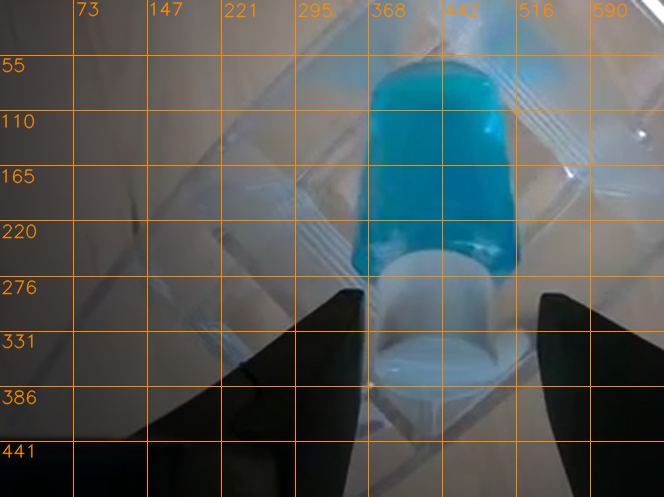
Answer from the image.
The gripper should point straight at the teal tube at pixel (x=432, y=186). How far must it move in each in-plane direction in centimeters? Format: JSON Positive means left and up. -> {"left_cm": 0.2, "up_cm": 1.9}
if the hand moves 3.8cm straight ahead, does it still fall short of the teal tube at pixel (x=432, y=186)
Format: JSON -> {"value": false}
